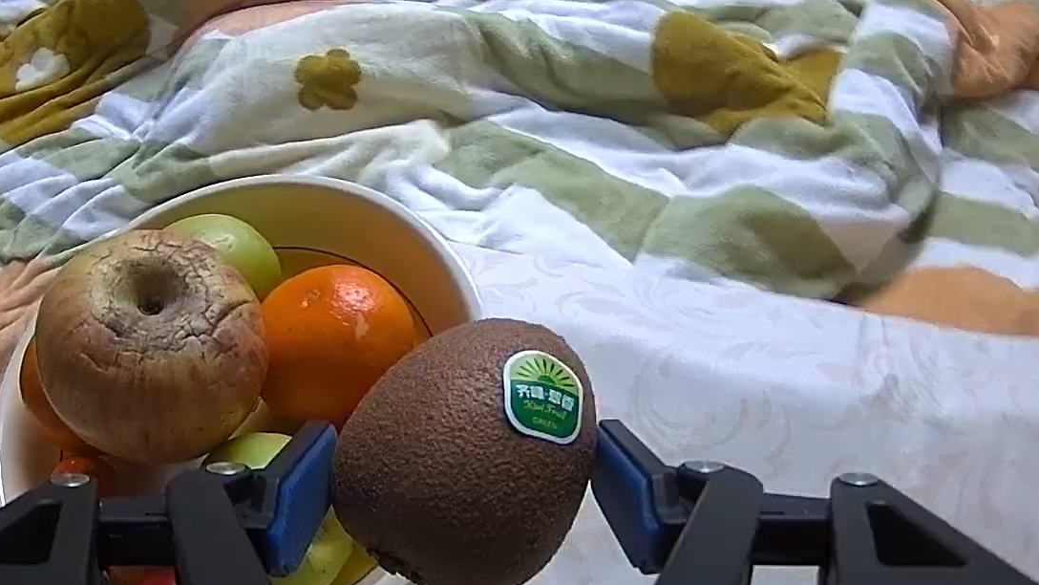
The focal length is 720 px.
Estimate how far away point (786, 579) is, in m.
0.187
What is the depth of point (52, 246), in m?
0.601
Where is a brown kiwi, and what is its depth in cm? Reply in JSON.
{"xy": [451, 491], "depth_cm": 11.2}
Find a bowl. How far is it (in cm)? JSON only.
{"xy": [355, 224], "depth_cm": 27.1}
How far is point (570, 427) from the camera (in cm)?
12.1
